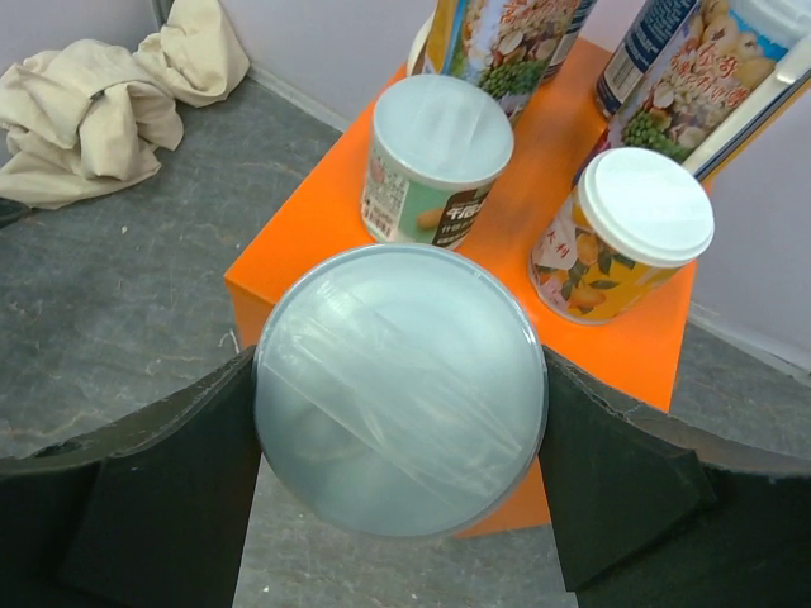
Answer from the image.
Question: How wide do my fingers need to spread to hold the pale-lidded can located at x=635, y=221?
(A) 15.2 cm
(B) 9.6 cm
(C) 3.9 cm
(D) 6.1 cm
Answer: D

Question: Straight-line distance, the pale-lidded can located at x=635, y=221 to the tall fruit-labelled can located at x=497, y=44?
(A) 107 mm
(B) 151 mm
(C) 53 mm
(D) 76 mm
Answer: A

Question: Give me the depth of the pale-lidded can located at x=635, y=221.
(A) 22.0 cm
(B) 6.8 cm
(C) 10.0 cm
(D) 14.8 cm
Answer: A

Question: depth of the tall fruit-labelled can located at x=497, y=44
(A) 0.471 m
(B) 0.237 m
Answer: B

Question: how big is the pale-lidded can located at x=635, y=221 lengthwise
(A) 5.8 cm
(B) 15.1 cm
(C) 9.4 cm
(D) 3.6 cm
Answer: C

